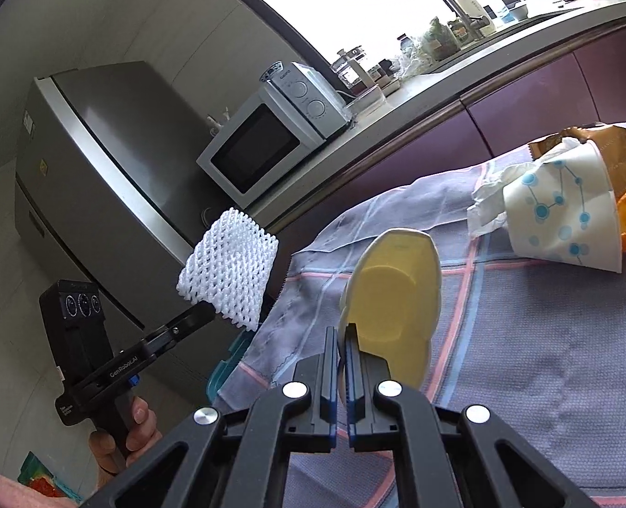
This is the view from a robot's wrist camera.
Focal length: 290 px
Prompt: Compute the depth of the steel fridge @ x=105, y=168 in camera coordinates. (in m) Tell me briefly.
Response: Approximately 0.633 metres.

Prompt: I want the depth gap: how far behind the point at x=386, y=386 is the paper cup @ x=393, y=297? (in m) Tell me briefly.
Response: Roughly 0.044 metres.

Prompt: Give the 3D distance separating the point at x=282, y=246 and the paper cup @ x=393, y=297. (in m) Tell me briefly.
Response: approx 0.627 metres

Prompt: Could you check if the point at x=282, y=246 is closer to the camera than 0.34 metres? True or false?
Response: False

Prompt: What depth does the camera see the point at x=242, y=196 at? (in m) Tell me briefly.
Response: Estimated at 0.912 metres.

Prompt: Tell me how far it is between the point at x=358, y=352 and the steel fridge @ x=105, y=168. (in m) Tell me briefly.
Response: Roughly 0.869 metres in a straight line.

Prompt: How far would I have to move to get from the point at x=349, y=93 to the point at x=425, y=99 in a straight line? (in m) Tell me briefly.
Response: 0.585 metres

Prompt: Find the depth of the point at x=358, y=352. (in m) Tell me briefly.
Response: I'd say 0.100 metres.

